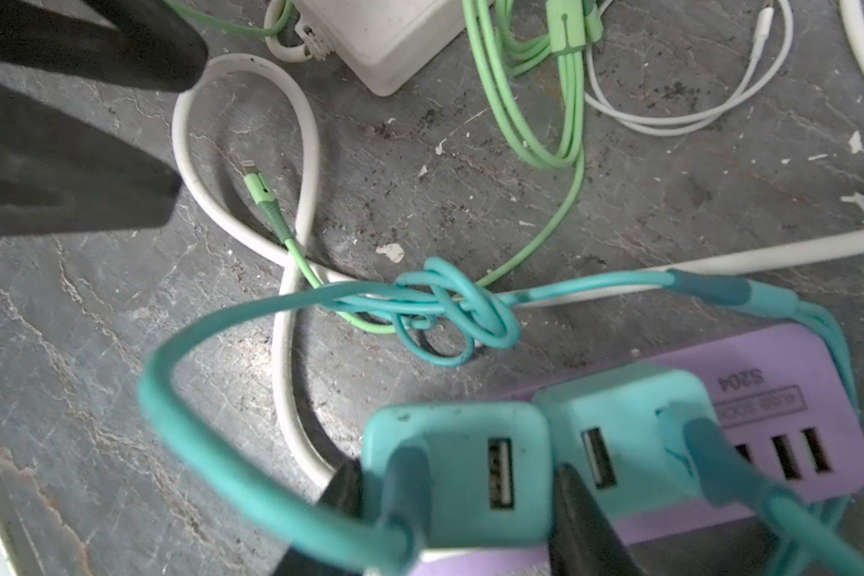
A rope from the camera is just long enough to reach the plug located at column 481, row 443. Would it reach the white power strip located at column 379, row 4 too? No.
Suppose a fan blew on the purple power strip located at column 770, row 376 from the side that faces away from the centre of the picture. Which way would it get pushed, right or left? Left.
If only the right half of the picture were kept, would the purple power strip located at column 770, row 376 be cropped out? No.
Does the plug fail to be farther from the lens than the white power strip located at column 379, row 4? Yes.
